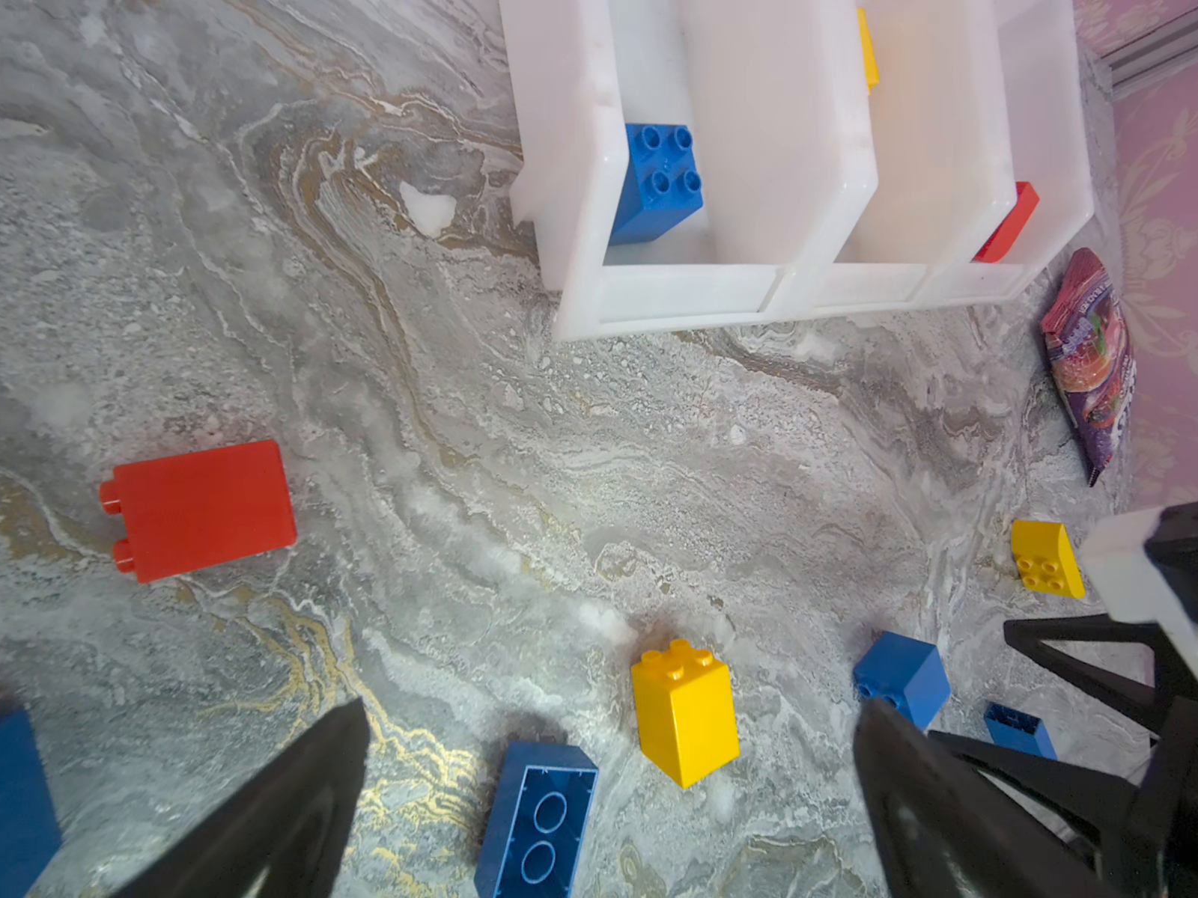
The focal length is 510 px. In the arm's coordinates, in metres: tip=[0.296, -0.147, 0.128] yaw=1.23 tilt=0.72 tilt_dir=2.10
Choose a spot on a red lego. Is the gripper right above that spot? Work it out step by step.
Red lego: pixel (201, 509)
Spot straight below the gripper: (456, 598)
Offset right in the picture ≈ -0.078 m
Offset up in the picture ≈ 0.036 m
Picture right, in the arm's axes = (cos(yaw), sin(yaw)) = (cos(1.23), sin(1.23)) = (0.334, 0.942)
Picture up, in the arm's axes = (-sin(yaw), cos(yaw)) = (-0.942, 0.334)
Move = offset right · picture right + offset up · picture up = -0.078 · (0.334, 0.942) + 0.036 · (-0.942, 0.334) = (-0.060, -0.061) m
Target = tip + move = (0.296, -0.147) + (-0.060, -0.061) = (0.236, -0.208) m
Distance to move = √((-0.060)² + (-0.061)²) = 0.086 m
Lined up (within 0.02 m)? 0.086 ≥ 0.02, so no
